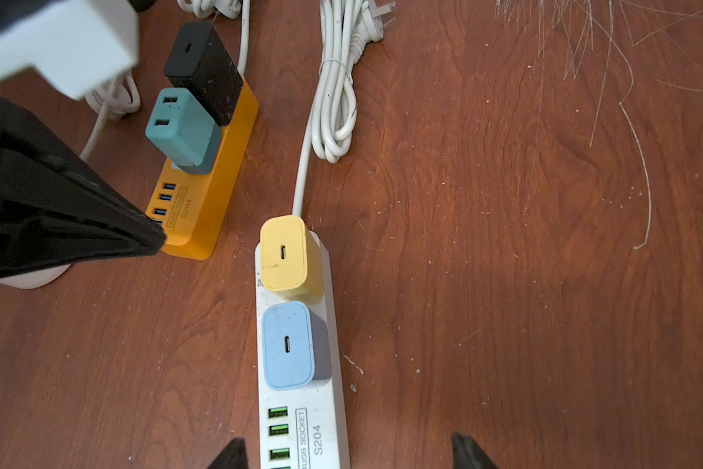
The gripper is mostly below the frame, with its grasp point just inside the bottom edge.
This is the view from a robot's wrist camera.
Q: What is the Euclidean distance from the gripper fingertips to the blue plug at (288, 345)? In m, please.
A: 0.087
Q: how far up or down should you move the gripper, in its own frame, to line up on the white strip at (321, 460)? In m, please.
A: 0.088 down
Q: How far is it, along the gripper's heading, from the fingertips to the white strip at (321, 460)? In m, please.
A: 0.062
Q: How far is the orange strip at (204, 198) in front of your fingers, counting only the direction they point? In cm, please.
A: 19.7
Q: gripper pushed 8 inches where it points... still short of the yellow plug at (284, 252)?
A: no
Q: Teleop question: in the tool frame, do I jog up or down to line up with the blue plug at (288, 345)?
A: down
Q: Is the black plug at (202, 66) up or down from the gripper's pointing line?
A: up
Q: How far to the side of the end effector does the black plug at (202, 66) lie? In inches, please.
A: 4.7 left
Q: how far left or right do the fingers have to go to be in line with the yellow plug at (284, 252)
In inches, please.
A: 1.7 left
